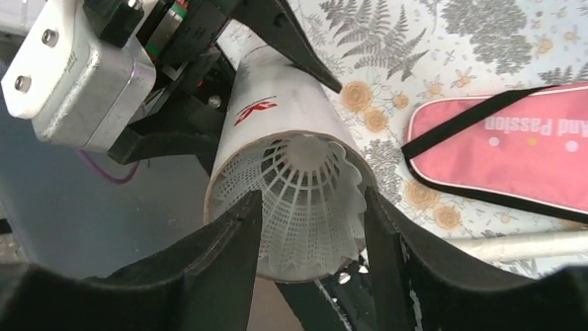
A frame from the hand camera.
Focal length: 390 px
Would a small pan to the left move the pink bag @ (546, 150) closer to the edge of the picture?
yes

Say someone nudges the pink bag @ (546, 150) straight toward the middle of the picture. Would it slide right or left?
left

